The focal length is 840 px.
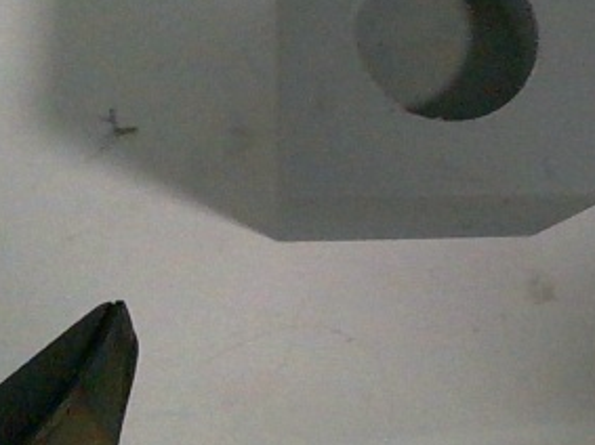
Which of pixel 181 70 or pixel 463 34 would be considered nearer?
pixel 463 34

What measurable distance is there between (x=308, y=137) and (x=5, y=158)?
0.418 feet

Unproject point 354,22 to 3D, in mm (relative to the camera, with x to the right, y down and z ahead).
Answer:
(15, -53, 216)

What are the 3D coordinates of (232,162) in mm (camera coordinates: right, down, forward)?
(-22, -21, 289)

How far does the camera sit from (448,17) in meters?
0.232

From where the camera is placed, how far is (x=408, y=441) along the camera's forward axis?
0.274 meters

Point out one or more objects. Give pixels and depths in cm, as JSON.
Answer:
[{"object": "round-hole cube", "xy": [444, 57], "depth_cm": 23.0}]

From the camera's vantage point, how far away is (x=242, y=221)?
0.937ft

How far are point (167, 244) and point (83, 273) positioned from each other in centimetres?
2.8

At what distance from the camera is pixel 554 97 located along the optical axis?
21.2 cm

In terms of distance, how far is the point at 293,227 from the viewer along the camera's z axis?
0.255 m

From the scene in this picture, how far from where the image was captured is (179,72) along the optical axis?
295 millimetres

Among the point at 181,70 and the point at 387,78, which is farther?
the point at 181,70

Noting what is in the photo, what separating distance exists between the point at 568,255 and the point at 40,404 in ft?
0.768

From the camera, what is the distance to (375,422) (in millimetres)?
275

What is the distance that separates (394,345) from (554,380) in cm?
5.5

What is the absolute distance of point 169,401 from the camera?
0.275 m

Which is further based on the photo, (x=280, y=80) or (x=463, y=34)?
(x=463, y=34)
